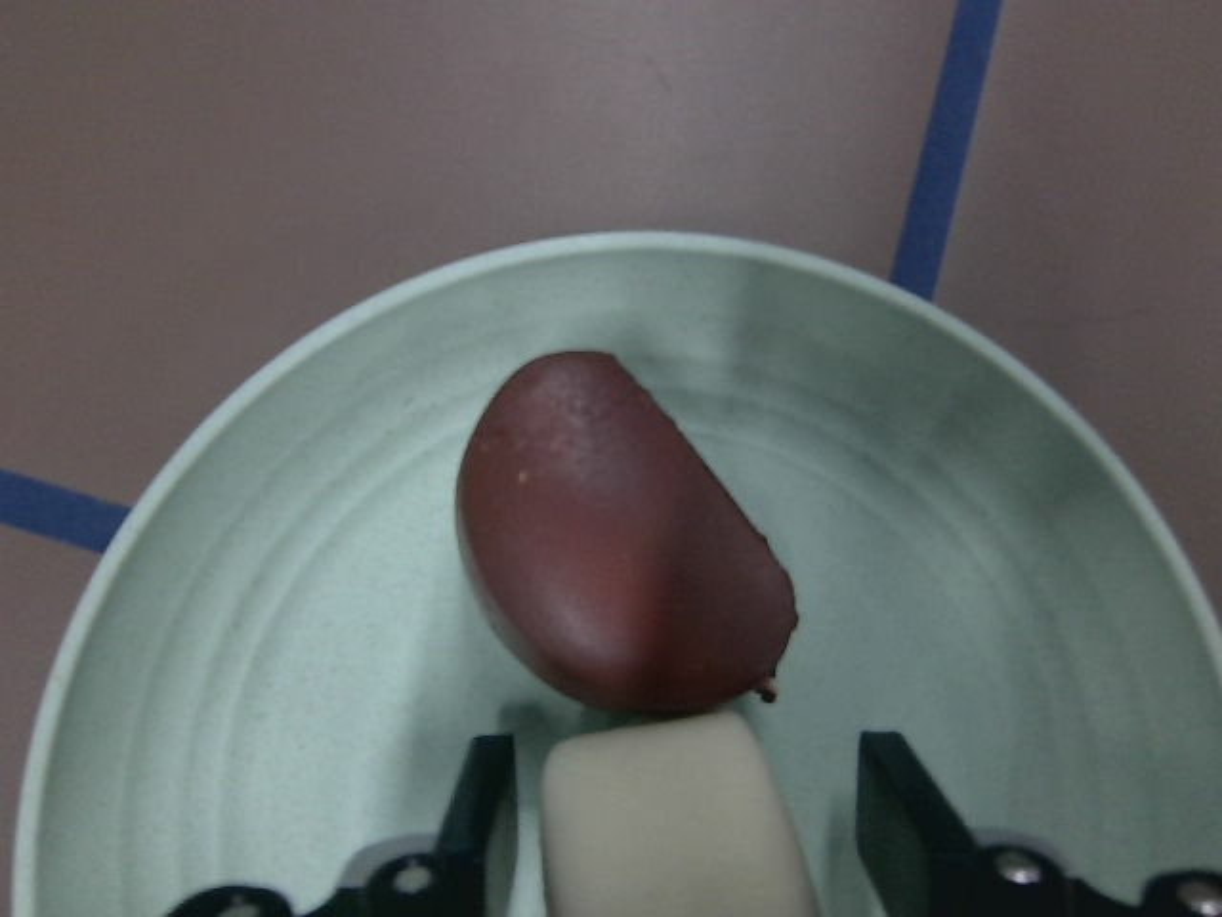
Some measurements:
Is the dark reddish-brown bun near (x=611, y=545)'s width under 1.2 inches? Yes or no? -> No.
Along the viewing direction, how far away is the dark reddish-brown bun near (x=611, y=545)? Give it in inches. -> 5.2 inches.
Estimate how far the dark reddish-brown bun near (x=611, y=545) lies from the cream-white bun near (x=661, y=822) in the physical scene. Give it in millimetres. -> 39 millimetres.
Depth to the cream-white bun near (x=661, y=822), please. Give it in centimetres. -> 11.8 centimetres.
